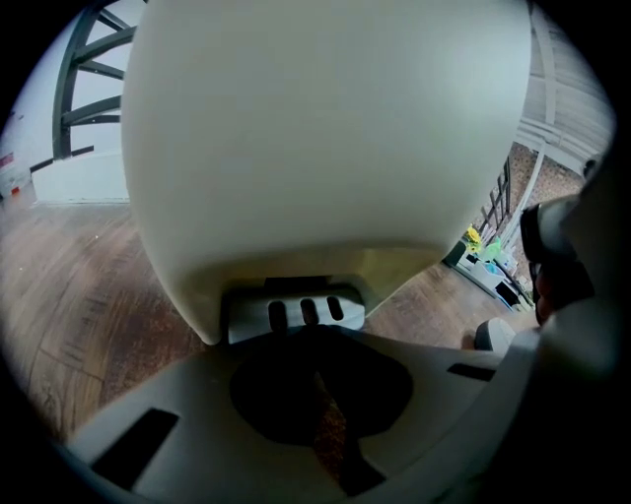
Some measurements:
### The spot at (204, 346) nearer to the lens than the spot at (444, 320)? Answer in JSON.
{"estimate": true}

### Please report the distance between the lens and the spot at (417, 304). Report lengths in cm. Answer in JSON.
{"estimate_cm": 22.6}

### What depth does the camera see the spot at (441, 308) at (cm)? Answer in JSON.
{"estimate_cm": 23.7}

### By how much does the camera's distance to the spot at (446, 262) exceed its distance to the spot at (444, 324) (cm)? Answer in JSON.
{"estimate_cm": 28.2}

